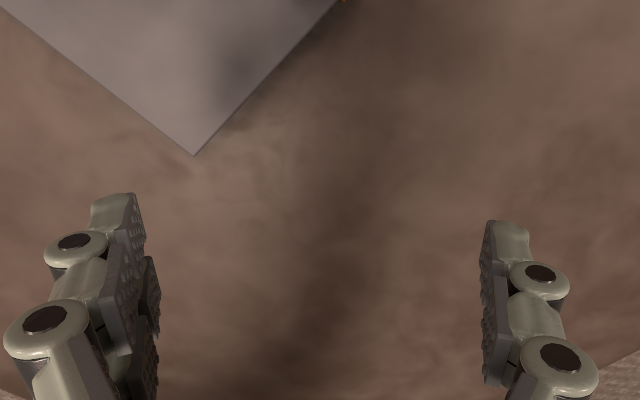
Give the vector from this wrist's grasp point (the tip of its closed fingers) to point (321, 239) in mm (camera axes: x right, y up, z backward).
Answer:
(3, -13, -145)

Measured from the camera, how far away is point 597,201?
27.8 cm

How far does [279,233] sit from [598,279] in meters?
0.252

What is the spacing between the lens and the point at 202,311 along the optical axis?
0.324 metres

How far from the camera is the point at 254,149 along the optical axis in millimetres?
253

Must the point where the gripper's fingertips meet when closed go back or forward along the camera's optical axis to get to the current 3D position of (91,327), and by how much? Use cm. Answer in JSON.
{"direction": "back", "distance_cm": 5.9}

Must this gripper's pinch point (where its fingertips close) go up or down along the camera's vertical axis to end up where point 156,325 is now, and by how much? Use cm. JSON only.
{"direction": "down", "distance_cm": 2.6}

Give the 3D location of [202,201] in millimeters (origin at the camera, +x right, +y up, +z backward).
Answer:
(-79, -1, -272)

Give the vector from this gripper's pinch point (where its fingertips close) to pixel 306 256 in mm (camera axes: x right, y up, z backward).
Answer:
(-8, -26, -153)

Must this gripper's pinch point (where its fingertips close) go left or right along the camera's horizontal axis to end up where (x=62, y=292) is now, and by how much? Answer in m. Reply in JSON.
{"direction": "left", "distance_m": 0.058}

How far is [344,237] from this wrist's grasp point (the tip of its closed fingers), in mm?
146

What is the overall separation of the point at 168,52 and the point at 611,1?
0.236 m

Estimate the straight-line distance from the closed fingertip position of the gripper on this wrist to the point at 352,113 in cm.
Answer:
12.1

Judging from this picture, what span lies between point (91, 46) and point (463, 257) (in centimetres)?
27.3

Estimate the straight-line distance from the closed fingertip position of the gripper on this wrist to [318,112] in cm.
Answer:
11.8

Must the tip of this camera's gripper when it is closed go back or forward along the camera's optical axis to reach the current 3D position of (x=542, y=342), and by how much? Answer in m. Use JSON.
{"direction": "back", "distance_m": 0.054}

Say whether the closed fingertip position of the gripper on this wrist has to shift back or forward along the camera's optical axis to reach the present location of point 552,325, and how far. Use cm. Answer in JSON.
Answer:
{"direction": "back", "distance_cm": 4.5}

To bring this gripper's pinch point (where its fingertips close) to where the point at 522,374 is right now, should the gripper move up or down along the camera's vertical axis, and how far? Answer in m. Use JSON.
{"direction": "down", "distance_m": 0.021}

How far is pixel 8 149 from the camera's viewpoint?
0.819 feet

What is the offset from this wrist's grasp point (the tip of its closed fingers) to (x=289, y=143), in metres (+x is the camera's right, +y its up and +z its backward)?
(-0.017, 0.051, -0.107)
